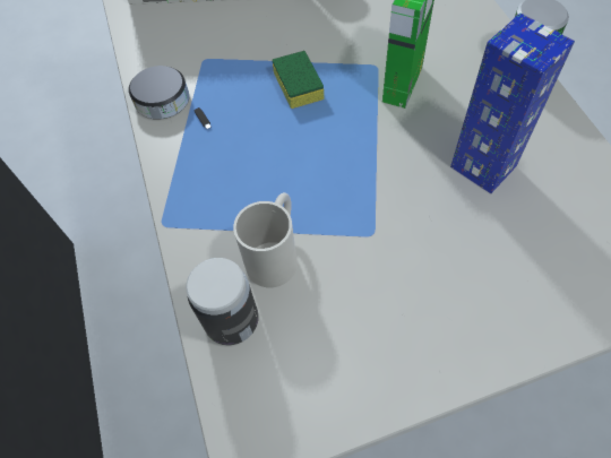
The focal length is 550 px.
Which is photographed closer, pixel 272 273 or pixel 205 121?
pixel 272 273

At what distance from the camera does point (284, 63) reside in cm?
85.1

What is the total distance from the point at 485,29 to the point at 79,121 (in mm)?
1417

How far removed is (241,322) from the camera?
60.8 cm

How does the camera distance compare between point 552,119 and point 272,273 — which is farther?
point 552,119

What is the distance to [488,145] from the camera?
2.246 feet

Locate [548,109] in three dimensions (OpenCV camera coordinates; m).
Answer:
(0.374, -0.185, 0.820)

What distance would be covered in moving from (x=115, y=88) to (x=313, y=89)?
1.324 metres

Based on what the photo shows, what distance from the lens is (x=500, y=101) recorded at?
0.621 m

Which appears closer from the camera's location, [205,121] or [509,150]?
[509,150]

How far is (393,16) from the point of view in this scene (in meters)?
0.704

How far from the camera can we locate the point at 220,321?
583 millimetres

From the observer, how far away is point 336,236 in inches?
28.46

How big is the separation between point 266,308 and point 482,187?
13.43 inches

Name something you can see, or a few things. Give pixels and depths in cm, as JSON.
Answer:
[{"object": "can", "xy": [158, 92], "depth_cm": 82.4}, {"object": "jar", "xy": [222, 301], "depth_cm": 56.6}, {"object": "box", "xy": [409, 33], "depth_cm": 71.6}]

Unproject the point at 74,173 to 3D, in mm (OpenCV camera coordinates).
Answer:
(-721, -173, 1749)

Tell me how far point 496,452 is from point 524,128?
0.914 meters

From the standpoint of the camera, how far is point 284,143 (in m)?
0.808
